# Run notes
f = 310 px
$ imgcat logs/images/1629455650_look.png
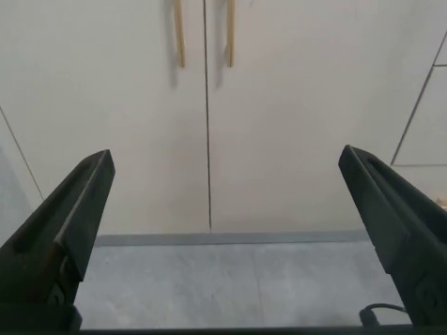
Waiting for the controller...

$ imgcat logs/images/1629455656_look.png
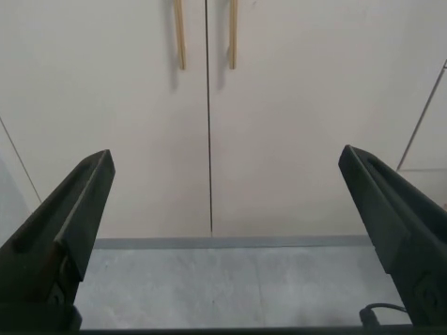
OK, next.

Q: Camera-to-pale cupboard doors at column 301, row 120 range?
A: 0.585 m
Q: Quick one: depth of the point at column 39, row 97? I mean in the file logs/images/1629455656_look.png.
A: 0.530 m
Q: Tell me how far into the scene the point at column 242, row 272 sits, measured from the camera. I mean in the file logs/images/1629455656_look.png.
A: 0.804 m
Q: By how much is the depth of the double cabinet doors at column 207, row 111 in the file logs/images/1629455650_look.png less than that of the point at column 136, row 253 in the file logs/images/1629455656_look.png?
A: 0.252 m
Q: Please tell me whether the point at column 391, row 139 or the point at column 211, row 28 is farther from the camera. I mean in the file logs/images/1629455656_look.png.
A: the point at column 391, row 139
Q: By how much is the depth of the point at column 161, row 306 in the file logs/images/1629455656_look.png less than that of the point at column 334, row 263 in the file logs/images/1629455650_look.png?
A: 0.110 m
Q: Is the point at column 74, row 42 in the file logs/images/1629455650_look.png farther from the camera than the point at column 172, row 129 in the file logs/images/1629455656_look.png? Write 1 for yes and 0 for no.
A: 0
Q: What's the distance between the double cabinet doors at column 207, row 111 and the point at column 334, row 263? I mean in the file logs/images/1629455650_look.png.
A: 0.556 m
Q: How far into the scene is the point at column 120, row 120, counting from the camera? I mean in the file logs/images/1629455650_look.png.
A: 0.584 m
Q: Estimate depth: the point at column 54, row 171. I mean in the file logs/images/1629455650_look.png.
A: 0.645 m
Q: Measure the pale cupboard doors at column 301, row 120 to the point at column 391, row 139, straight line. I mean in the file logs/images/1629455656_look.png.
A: 0.193 m
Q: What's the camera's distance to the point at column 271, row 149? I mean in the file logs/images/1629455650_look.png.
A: 0.644 m
